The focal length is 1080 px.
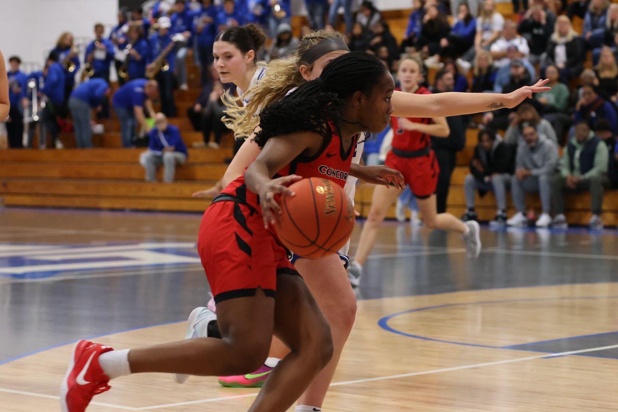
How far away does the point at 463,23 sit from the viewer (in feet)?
64.2

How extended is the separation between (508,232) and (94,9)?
16267 millimetres

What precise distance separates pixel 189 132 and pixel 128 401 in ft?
55.9

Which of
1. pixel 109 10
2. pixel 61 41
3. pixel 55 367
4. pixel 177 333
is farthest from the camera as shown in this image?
pixel 109 10

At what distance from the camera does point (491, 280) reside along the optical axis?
10.0 metres

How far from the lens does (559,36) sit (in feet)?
58.5

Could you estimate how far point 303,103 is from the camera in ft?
12.4

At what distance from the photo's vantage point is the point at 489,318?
7826mm

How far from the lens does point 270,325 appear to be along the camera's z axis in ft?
12.1

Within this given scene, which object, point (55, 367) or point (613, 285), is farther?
point (613, 285)

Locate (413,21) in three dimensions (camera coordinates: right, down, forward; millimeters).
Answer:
(1968, -3480, 20647)

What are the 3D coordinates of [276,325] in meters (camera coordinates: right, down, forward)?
(-0.12, 0.43, 3.85)

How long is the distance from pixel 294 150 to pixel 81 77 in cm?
2081

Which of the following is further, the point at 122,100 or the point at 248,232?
the point at 122,100

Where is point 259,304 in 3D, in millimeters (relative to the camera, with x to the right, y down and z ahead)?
(-167, 336, 3665)

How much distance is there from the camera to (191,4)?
2301 centimetres

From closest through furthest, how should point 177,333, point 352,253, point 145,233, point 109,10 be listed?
point 177,333 → point 352,253 → point 145,233 → point 109,10

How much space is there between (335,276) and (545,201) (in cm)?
1248

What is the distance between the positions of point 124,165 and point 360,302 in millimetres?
13629

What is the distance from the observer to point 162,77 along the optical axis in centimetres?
2236

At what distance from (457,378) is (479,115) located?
13.0 m

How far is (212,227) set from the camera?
3783mm

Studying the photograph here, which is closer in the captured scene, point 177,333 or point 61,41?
point 177,333
